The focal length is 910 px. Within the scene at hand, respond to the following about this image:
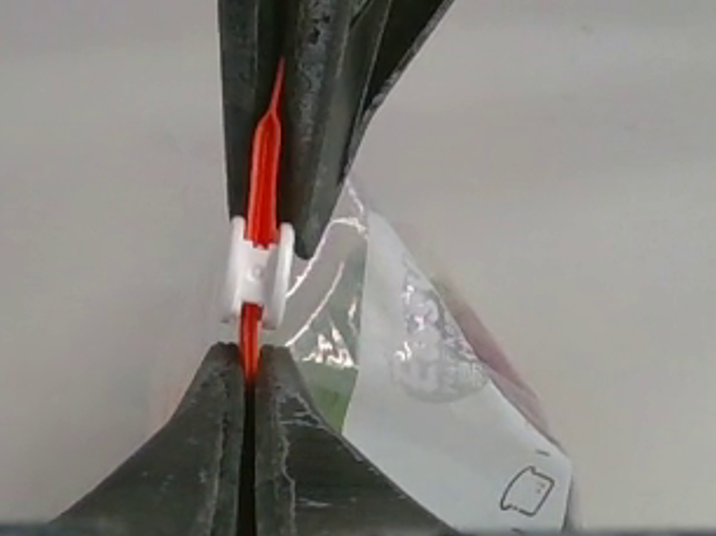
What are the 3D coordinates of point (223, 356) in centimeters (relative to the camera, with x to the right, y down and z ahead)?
(-2.1, 1.4, 13.8)

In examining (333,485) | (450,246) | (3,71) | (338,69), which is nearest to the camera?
(333,485)

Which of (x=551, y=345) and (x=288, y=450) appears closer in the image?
(x=288, y=450)

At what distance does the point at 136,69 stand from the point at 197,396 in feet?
1.348

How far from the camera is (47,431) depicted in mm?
404

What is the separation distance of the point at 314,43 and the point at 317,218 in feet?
0.094

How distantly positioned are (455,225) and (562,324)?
0.223ft

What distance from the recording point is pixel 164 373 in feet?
1.360

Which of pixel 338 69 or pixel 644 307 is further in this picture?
pixel 644 307

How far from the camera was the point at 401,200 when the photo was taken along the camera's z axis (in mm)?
448

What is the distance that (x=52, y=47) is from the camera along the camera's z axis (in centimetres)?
50.7

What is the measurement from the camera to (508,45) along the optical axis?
19.20 inches

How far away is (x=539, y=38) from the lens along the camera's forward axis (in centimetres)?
48.9

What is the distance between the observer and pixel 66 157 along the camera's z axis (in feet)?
1.550

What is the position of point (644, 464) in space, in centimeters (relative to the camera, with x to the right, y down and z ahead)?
(11.6, 8.1, 38.7)

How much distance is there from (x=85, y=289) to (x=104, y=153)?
7.9 centimetres

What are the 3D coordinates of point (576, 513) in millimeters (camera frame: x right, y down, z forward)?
(87, 99, 378)

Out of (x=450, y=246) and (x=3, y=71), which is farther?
(x=3, y=71)

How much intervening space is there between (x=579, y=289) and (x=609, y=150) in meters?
0.077

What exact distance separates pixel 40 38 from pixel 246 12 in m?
0.430

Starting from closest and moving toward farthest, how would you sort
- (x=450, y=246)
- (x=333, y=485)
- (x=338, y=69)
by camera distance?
(x=333, y=485), (x=338, y=69), (x=450, y=246)

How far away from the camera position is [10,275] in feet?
1.451

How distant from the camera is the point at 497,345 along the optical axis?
0.413m
